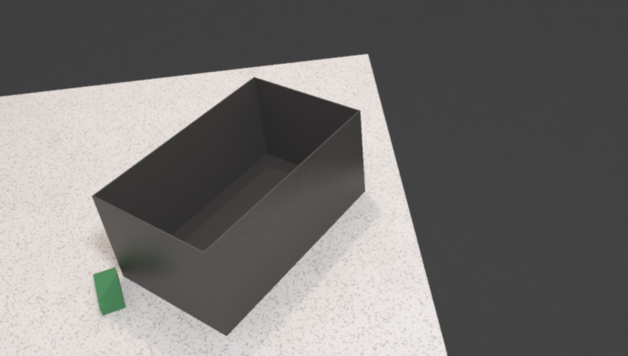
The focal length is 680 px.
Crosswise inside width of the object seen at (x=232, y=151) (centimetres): 18.7
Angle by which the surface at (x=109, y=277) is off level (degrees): 0
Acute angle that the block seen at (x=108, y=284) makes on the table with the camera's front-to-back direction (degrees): 18
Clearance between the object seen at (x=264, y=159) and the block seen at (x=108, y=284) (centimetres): 0.6
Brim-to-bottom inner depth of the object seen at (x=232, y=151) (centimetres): 14.4
